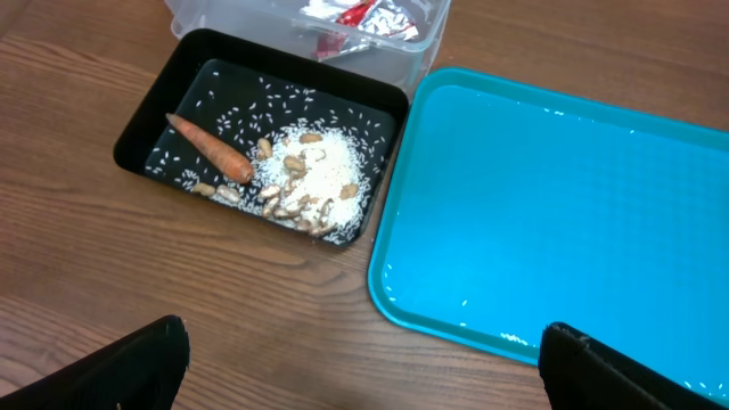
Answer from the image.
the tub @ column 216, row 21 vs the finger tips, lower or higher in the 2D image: higher
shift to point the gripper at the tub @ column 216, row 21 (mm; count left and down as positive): [172, -78]
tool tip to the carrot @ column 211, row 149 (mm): 356
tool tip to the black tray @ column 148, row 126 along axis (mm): 328
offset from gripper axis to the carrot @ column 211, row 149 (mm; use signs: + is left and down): [166, 48]
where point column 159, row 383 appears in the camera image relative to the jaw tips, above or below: below
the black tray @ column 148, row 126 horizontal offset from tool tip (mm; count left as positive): 238
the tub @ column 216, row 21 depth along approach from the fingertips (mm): 403
